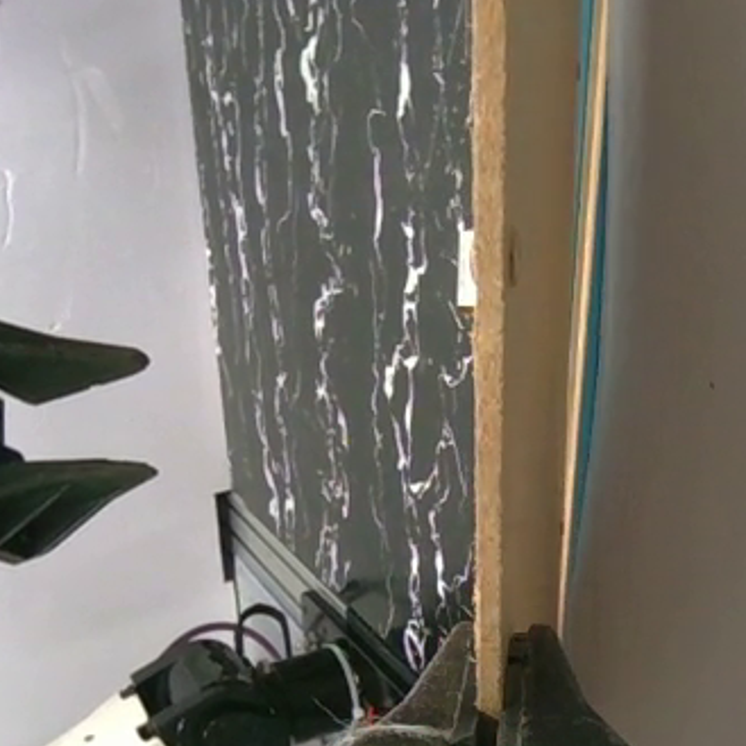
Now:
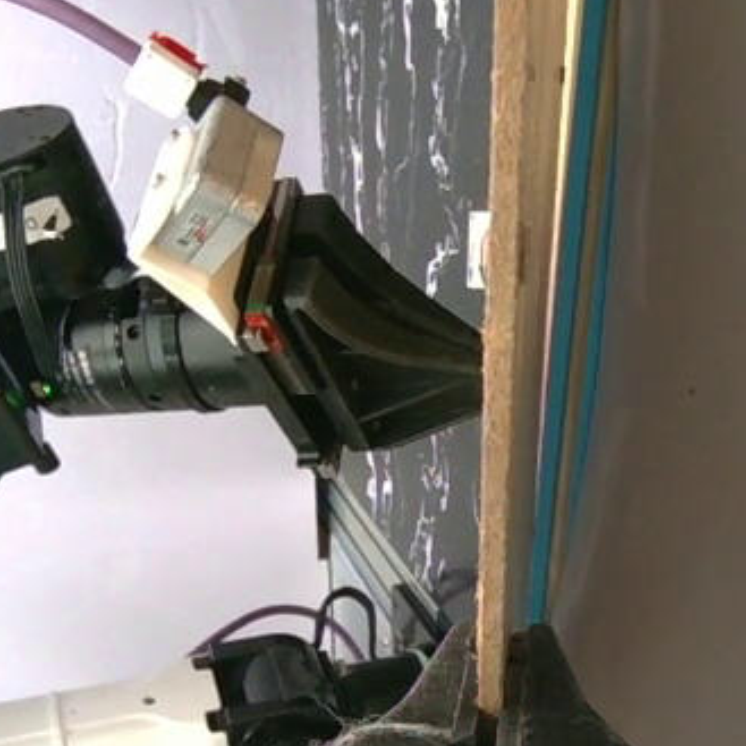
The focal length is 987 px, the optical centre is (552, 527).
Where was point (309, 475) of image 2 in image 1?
[211, 502]
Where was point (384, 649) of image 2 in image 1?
[298, 649]
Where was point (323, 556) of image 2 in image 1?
[228, 578]
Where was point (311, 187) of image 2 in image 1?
[194, 238]
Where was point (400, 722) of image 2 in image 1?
on the gripper
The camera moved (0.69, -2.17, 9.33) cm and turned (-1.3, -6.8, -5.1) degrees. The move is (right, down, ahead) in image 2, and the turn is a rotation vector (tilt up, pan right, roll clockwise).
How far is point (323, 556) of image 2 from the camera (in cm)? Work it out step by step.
Same point in image 1: (228, 578)
Lens distortion: small
With the camera's turn undone = (228, 578) rotated by (1.3, 6.8, 5.1) degrees = (351, 531)
Shift in x = 351 − 323 = 28 px
Pixels from centre = 351 − 552 = -201 px
Depth = (focal length × move right − pixels from centre × move ahead) ÷ shift = (987 × 0.69 − (-201) × 9.33) ÷ 28 = (681.03 − (-1875.33)) ÷ 28 = 2556.36 ÷ 28 = 91.3 cm
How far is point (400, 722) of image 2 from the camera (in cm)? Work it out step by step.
Same point in image 1: it moves with the camera, so can't triangulate
Depth by eye ≈ 10.0 cm
